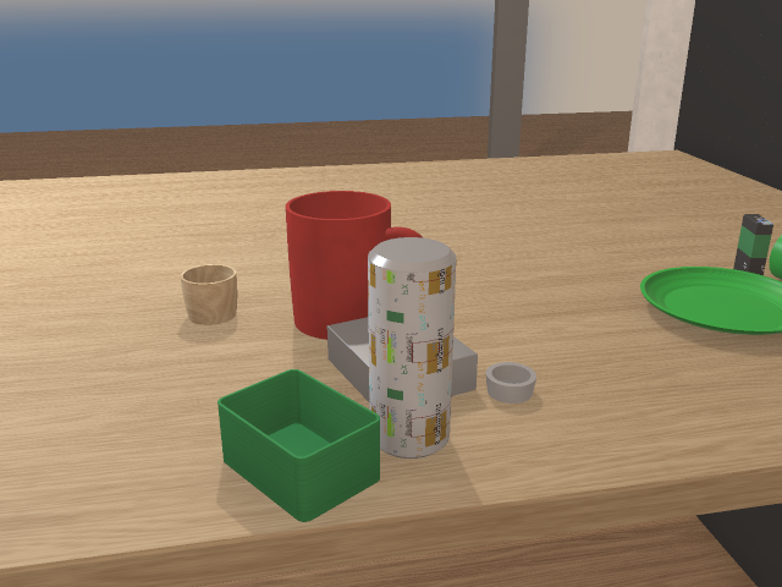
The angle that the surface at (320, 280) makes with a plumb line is 1°.
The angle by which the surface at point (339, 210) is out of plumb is 0°.
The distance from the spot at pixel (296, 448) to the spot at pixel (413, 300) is 134 mm.
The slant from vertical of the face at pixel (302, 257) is 1°.
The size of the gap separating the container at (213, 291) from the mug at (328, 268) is 50 mm.
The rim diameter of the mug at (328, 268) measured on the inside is 82 mm.
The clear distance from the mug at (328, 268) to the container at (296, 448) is 129 mm.
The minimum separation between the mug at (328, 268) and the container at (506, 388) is 97 mm.
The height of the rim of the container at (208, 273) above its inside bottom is 35 mm.
